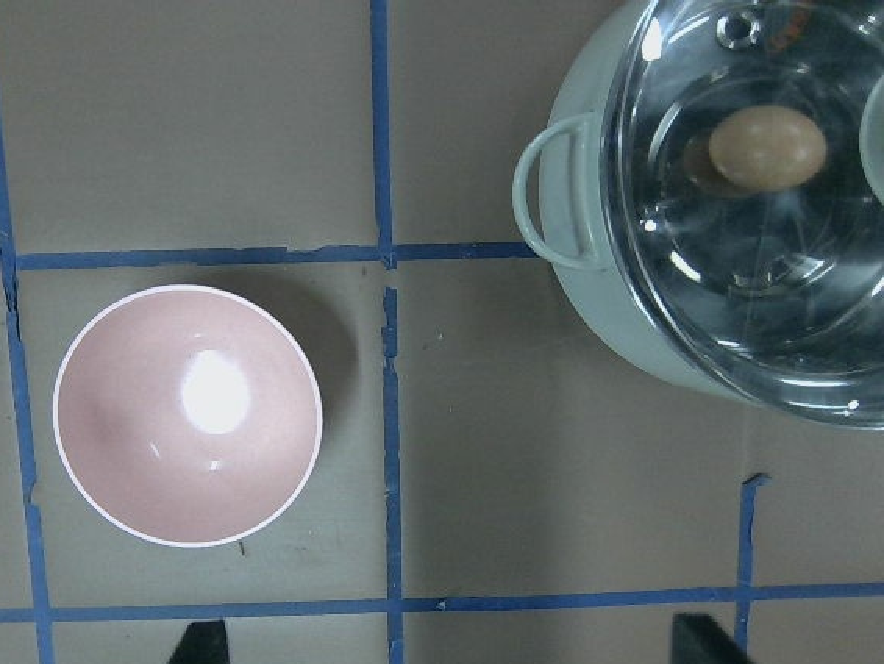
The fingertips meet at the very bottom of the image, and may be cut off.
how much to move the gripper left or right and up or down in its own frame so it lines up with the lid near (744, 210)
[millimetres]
Right by 179 millimetres and up by 123 millimetres.
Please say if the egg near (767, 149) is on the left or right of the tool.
Right.
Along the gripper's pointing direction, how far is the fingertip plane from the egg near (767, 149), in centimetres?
Roughly 20.4 centimetres.
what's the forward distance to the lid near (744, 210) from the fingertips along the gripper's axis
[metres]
Roughly 0.242 metres.
